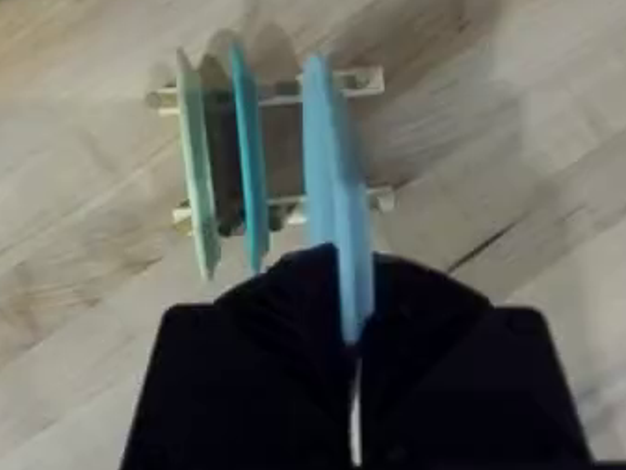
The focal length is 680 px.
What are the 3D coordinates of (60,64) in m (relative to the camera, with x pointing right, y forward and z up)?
(-0.143, 0.393, 0.098)

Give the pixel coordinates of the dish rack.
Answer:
[275,155]

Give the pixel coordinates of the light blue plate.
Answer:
(337, 201)

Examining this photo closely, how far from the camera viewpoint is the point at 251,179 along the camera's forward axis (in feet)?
0.93

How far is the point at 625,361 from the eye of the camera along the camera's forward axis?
41.3 cm

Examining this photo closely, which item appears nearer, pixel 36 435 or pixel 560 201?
pixel 560 201

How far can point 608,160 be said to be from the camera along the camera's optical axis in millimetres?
391

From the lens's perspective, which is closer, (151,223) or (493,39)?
(493,39)

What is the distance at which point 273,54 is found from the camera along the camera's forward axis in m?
0.39

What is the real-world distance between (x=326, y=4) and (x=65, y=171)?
179mm

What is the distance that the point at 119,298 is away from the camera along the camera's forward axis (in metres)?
0.41

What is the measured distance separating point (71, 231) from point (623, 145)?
329mm

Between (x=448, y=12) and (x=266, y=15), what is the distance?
0.10m

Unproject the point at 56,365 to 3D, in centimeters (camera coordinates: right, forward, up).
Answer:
(-15.5, 42.4, -7.9)

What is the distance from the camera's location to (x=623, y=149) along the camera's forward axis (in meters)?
0.39

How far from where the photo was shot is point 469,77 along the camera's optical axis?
15.20 inches

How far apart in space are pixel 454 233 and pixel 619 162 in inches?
4.16

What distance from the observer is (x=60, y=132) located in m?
0.40
